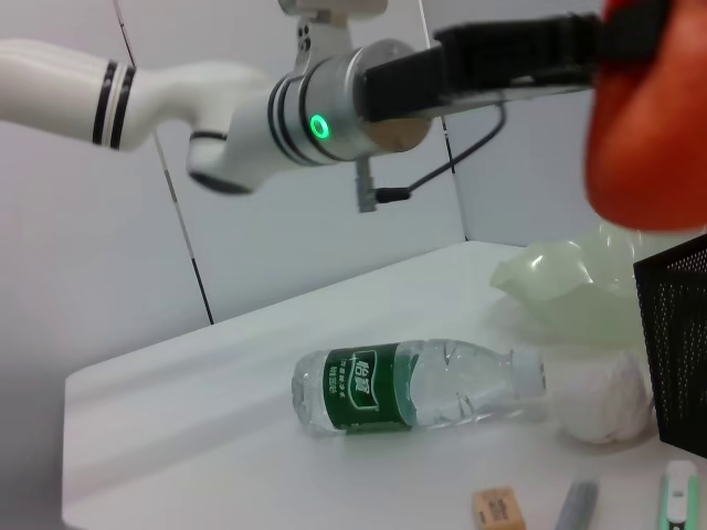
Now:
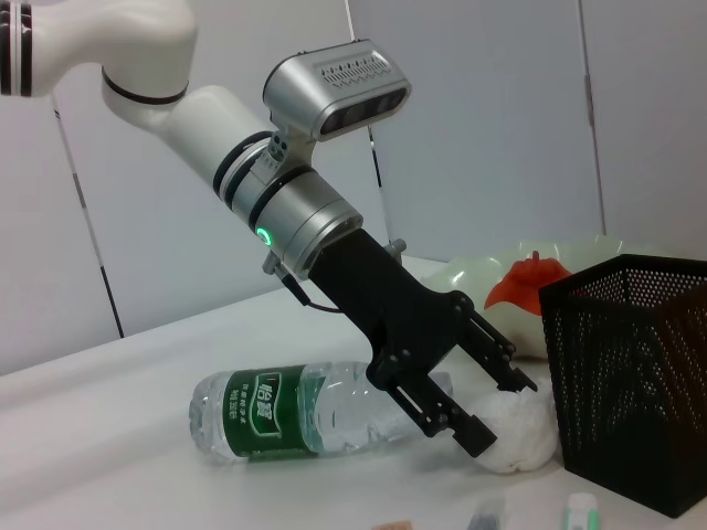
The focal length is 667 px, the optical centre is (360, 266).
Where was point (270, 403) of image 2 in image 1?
[367, 378]
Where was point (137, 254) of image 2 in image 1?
[224, 245]
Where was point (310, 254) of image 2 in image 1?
moved
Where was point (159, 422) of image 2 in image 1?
[258, 400]
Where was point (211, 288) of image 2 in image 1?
[293, 277]
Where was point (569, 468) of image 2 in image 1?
[663, 439]
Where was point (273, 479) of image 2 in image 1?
[372, 450]
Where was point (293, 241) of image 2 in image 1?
moved
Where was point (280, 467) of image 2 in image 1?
[377, 439]
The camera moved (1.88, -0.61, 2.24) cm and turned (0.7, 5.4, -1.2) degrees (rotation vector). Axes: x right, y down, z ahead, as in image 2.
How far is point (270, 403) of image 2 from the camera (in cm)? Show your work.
In image 1: (367, 378)
Lens distortion: small
With the camera's turn undone = (367, 378) rotated by (-0.7, -5.4, 1.2) degrees = (302, 386)
Parallax in x = 302 − 270 = 32 px
Pixels from centre = 302 − 360 = -58 px
Depth = (focal length × move right − pixels from centre × move ahead) / parallax = (667 × 1.88 − (-58) × 2.24) / 32 = (1253.96 − (-129.92)) / 32 = 1383.88 / 32 = 43.2 cm
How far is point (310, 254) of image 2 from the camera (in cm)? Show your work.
In image 1: it moved, so can't triangulate
Depth ≈ 37.9 cm
